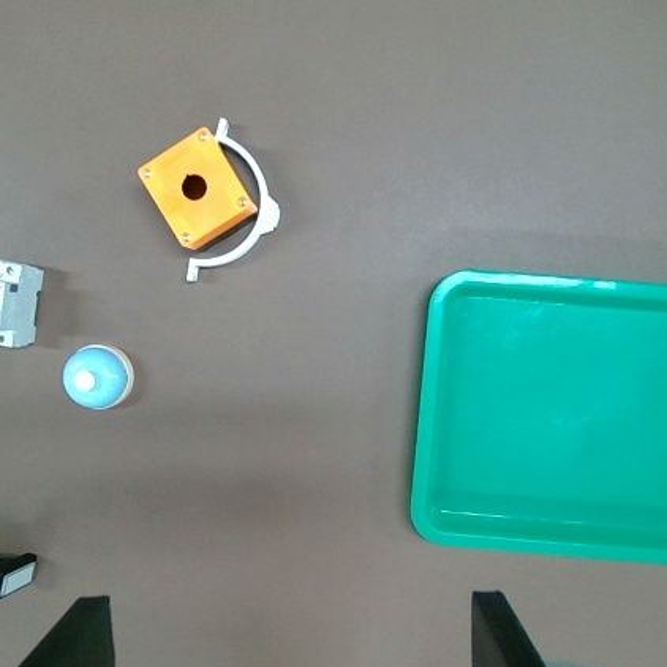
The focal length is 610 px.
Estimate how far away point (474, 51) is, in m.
0.556
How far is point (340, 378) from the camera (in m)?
0.601
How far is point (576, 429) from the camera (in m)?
0.594
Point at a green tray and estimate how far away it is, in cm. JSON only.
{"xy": [601, 414], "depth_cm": 59.1}
